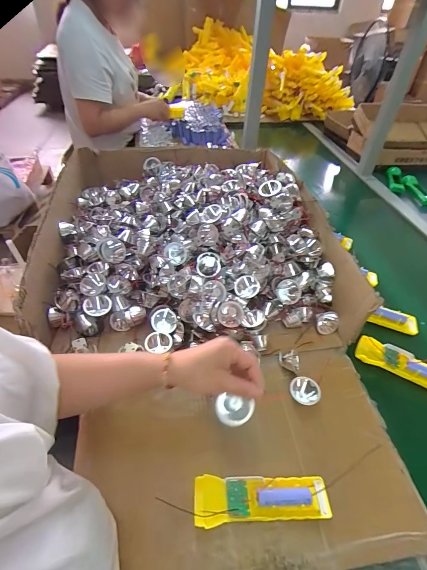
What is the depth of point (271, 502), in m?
0.351
